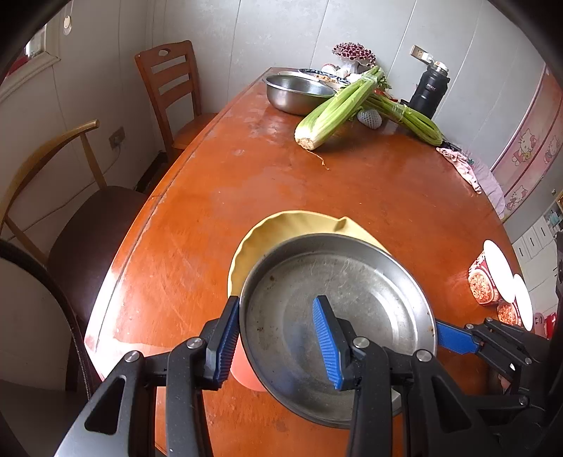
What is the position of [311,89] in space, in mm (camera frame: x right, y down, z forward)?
(78, -375, 416)

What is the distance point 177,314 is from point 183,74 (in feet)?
3.651

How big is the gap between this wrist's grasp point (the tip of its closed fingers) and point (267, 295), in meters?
0.011

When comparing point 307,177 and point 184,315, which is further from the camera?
point 307,177

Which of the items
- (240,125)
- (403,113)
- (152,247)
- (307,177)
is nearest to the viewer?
(152,247)

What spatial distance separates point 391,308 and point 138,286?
218 millimetres

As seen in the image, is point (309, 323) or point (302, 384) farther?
point (309, 323)

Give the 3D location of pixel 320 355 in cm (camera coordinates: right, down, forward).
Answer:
(2.6, 7.0, 12.3)

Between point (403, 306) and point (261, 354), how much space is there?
11.3cm

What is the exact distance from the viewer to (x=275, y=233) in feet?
0.589

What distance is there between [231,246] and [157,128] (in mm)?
1320

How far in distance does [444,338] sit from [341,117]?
335 mm

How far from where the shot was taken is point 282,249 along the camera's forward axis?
14.8cm

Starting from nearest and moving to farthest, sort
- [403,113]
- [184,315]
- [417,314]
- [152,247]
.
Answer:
[417,314], [184,315], [152,247], [403,113]

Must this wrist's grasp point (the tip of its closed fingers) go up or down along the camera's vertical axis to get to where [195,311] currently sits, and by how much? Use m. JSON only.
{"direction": "down", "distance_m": 0.021}

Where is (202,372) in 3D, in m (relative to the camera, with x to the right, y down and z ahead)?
(-0.029, 0.047, 0.067)

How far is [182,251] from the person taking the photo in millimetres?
194

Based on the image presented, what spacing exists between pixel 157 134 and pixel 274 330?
1.421 meters

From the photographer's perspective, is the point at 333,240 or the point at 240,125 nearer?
the point at 333,240

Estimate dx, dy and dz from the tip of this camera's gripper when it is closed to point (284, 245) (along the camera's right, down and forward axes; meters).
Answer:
(0.004, -0.035, 0.017)

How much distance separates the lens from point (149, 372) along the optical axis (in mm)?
63

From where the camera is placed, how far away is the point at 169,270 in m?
0.181

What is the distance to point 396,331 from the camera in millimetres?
137

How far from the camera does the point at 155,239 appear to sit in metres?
0.195

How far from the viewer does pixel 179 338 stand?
5.91 inches

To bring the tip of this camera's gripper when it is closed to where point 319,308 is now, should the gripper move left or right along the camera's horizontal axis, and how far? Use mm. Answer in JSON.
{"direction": "right", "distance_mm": 22}

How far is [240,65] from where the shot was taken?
31.20 inches
